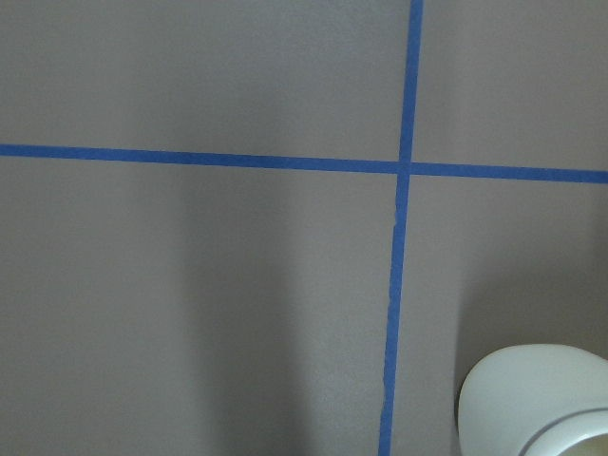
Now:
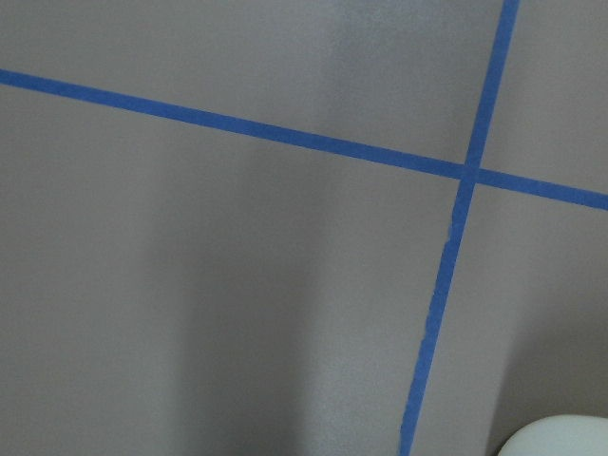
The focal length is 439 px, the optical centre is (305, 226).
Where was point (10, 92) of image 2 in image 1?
[24, 161]
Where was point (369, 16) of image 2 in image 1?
[303, 54]
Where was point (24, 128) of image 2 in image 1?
[40, 189]
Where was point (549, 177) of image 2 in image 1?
[467, 160]
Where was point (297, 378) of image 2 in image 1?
[294, 353]
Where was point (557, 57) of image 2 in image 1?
[458, 63]
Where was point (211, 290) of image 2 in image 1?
[213, 294]
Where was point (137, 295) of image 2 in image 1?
[155, 308]
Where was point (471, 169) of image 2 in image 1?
[405, 164]
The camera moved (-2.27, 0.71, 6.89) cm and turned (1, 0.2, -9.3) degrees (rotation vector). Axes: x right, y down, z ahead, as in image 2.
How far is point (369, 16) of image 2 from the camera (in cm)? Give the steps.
Same point in image 1: (303, 54)
Lens distortion: small
Corrected for the turn = (303, 54) rotated by (-1, -0.2, 9.3) degrees = (329, 65)
Disparity in y = 65 - 16 = 49 px
Pixels from centre = 65 - 226 = -161 px
Depth = (focal length * move down - pixels from centre * move ahead) / disparity = (439 * 0.71 - (-161) * 6.89) / 49 = (311.69 - (-1109.29)) / 49 = 1420.98 / 49 = 29.0 cm
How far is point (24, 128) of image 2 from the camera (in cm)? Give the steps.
Same point in image 1: (40, 189)
Lens distortion: small
Corrected for the turn = (40, 189) rotated by (-1, -0.2, 9.3) degrees = (47, 154)
Disparity in y = 154 - 128 = 26 px
Pixels from centre = 154 - 226 = -72 px
Depth = (focal length * move down - pixels from centre * move ahead) / disparity = (439 * 0.71 - (-72) * 6.89) / 26 = (311.69 - (-496.08)) / 26 = 807.77 / 26 = 31.1 cm
